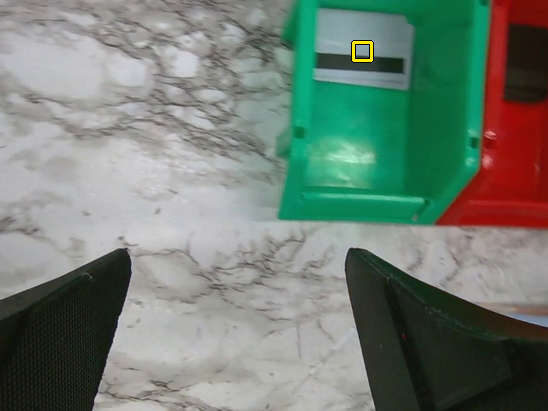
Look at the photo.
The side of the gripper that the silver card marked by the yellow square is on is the right.
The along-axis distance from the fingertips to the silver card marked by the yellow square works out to 8in.
